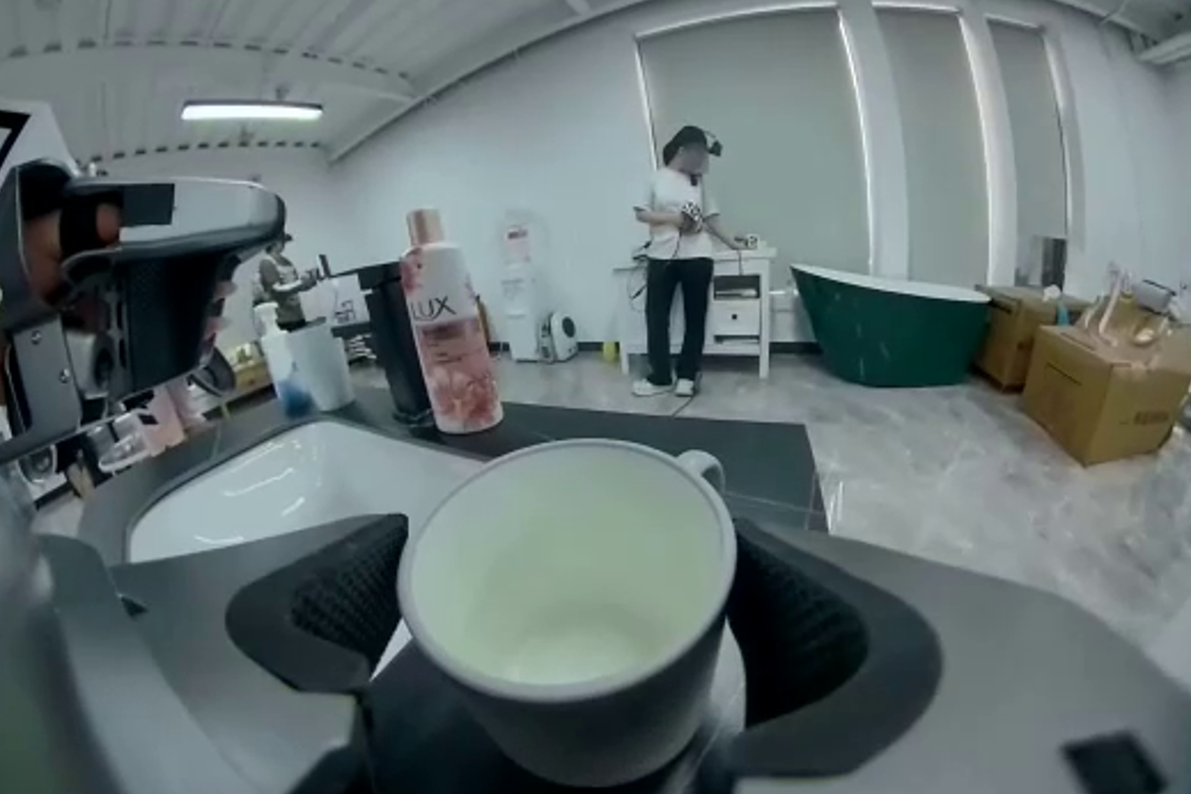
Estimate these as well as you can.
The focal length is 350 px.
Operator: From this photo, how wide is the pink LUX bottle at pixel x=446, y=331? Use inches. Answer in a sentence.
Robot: From the image, the width of the pink LUX bottle at pixel x=446, y=331 is estimated at 2.5in.
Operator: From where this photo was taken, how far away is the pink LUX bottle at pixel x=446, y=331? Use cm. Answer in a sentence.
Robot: The distance from the camera to the pink LUX bottle at pixel x=446, y=331 is 30.3cm.
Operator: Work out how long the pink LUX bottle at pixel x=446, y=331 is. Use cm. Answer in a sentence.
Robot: The true length of the pink LUX bottle at pixel x=446, y=331, not its pixel size, is 21.3cm.
